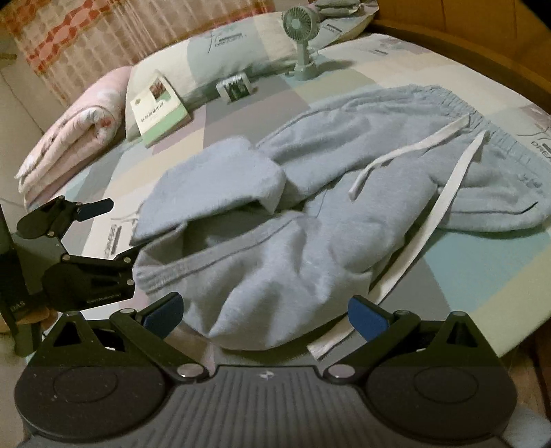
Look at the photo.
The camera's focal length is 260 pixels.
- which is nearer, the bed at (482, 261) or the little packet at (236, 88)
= bed
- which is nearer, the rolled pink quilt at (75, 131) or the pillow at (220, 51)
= pillow
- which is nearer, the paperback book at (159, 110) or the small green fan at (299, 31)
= small green fan
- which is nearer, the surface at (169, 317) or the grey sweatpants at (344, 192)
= surface at (169, 317)
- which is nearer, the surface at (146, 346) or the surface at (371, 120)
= surface at (146, 346)
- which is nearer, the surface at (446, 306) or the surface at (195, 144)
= surface at (446, 306)
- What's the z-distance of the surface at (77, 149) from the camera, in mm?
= 830
